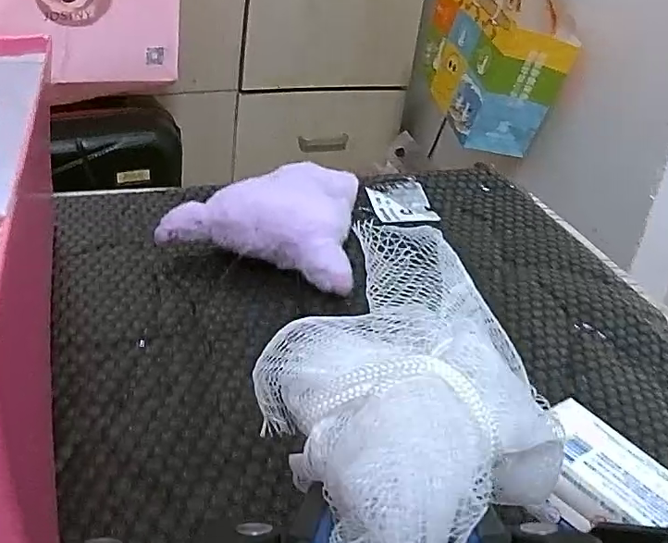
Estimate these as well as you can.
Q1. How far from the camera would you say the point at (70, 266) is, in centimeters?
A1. Approximately 34.9 centimeters

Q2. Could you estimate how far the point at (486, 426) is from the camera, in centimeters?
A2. Approximately 13.7 centimeters

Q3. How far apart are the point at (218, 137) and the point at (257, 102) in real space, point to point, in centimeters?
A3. Approximately 9.3 centimeters

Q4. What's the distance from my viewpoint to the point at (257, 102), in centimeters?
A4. Approximately 121.5 centimeters

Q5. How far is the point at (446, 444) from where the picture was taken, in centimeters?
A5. Approximately 12.8 centimeters

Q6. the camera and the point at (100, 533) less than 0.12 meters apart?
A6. No

